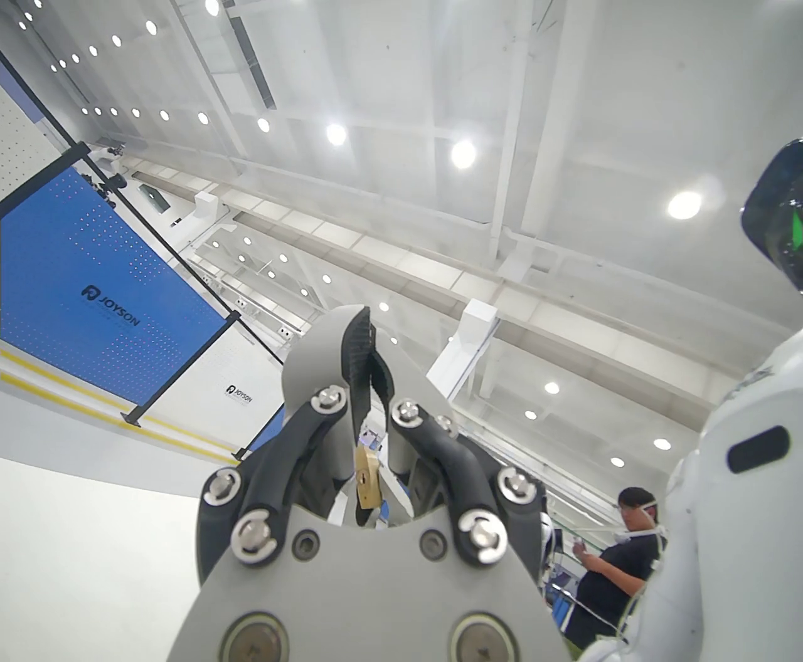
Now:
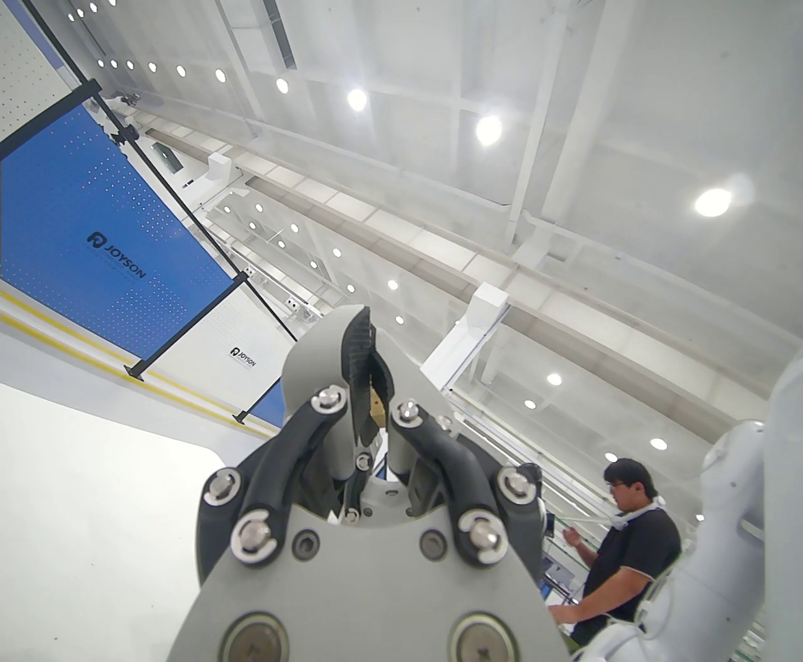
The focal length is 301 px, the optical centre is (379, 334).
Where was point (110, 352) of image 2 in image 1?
[106, 400]
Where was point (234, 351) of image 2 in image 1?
[230, 389]
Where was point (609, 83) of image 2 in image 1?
[573, 103]
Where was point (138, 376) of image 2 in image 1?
[135, 422]
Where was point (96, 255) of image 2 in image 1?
[90, 307]
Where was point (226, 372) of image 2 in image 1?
[222, 410]
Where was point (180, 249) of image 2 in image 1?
[172, 294]
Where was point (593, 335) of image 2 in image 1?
[583, 341]
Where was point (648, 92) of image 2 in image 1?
[611, 107]
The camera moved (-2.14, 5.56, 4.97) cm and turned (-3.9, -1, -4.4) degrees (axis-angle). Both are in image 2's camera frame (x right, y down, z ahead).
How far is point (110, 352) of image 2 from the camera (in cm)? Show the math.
Match in image 1: (106, 400)
Lens distortion: too large to triangulate
Estimated depth ≈ 203.0 cm
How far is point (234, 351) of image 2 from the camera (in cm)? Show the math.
Match in image 1: (230, 389)
Lens distortion: small
With the camera's turn undone = (230, 389) rotated by (3.9, 1, 4.4) degrees = (235, 357)
Shift in y = 357 - 351 = 6 px, too small to triangulate
Estimated depth ≈ 287.1 cm
